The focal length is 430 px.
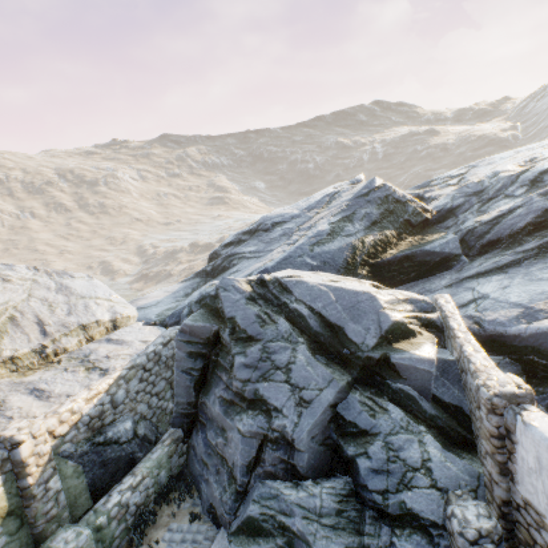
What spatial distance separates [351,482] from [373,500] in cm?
59

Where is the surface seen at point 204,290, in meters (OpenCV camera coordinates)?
(-2.06, 0.48, 13.08)

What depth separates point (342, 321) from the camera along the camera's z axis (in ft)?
33.4

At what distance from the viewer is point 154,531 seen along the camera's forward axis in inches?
387

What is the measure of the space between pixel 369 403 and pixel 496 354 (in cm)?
420

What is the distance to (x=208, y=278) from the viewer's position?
21.9m

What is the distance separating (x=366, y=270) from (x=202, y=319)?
6.28 metres

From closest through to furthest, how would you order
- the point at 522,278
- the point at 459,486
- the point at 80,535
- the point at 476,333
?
1. the point at 459,486
2. the point at 80,535
3. the point at 476,333
4. the point at 522,278

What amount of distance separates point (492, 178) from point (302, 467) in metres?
15.0

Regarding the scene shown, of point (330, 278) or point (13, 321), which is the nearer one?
point (330, 278)

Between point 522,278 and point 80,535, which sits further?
point 522,278

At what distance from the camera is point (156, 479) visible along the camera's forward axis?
1087cm

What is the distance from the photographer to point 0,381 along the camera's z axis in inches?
512

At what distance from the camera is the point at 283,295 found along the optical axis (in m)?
11.0

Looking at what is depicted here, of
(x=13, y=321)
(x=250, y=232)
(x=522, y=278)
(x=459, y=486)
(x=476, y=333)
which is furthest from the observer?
(x=250, y=232)

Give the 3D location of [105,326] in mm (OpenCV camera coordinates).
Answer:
(-6173, 1910, 16428)

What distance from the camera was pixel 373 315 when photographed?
1016 centimetres

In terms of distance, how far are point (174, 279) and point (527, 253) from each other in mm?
64260

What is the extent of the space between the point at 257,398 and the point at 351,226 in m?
8.08

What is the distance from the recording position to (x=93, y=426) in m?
10.3

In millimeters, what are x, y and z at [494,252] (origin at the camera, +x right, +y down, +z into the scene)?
(7719, -773, 14329)

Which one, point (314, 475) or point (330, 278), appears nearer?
point (314, 475)

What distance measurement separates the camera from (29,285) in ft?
60.4
